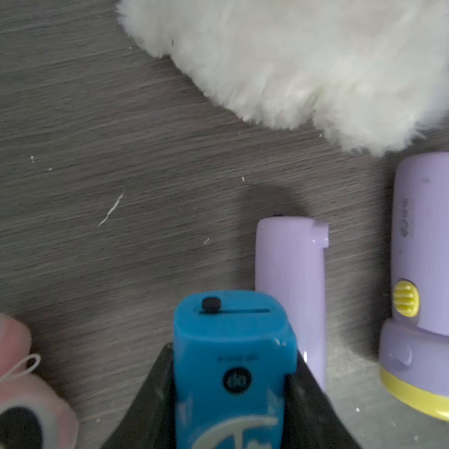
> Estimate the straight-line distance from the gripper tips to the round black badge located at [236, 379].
roughly 3.0 centimetres
